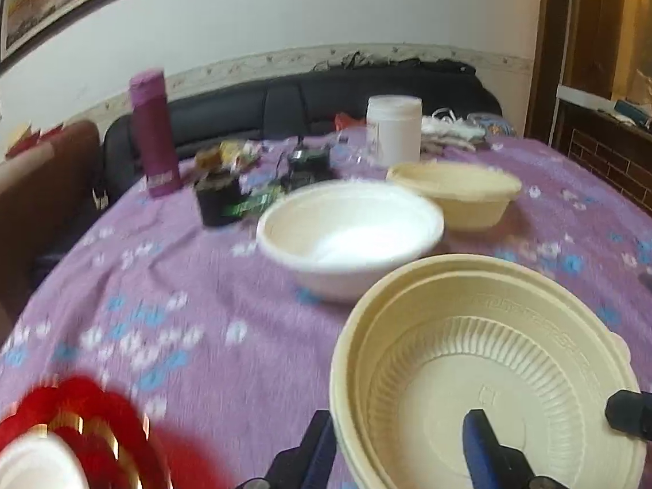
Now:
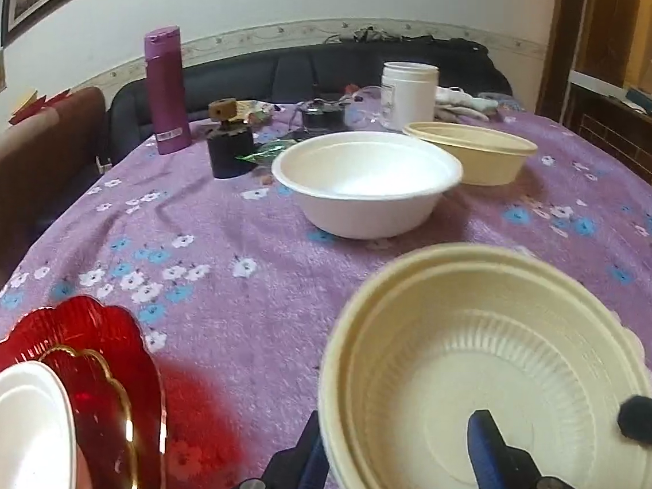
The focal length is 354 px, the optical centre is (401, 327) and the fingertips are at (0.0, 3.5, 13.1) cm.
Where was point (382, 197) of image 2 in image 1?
[363, 263]
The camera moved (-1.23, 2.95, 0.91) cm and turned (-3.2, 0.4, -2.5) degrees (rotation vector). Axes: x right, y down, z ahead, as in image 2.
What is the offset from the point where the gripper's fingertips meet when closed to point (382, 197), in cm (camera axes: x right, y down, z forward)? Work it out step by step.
In image 1: (363, 263)
Lens distortion: too large to triangulate
Estimated depth ≈ 22.1 cm
Right of the camera ≈ -1.3 cm
Down from the camera ≈ -8.5 cm
From the fingertips = (right, down, depth) - fingertips = (-1.3, -8.5, 22.1) - (0.0, 3.5, 13.1) = (-1.3, -12.0, 9.0) cm
If I closed now, would that point be between the fingertips? no
